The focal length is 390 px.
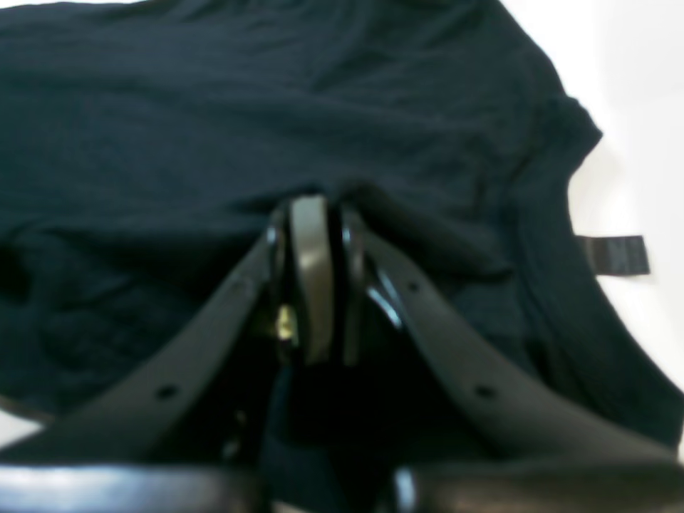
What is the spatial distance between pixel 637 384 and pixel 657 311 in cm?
5.3

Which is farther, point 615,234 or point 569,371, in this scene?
point 615,234

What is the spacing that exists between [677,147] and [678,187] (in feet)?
0.096

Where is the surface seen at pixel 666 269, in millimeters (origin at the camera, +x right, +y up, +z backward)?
(150, -6, -185)

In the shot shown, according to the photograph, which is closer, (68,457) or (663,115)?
(68,457)

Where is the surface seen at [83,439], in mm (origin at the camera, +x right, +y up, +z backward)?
(-32, -22, -46)

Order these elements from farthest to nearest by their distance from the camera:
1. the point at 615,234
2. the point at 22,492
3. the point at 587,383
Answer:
the point at 615,234, the point at 587,383, the point at 22,492

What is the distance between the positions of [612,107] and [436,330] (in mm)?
246

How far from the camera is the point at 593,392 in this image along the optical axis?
0.465ft

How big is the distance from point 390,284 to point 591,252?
0.503 feet

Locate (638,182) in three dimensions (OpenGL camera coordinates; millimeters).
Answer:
(156, 39, -211)

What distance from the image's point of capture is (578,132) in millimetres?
198

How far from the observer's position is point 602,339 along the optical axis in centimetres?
14.9

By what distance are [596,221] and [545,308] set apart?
0.075m

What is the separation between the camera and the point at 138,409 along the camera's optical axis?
0.171ft

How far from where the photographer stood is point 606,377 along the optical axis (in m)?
0.144

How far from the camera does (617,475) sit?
0.038 m

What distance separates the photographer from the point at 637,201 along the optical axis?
0.205m

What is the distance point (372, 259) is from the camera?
3.56 inches

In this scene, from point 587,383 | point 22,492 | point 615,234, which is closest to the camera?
point 22,492

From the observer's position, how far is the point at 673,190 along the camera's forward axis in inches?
8.10

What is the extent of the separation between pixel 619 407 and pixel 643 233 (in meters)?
0.099

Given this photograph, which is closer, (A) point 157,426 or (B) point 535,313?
(A) point 157,426
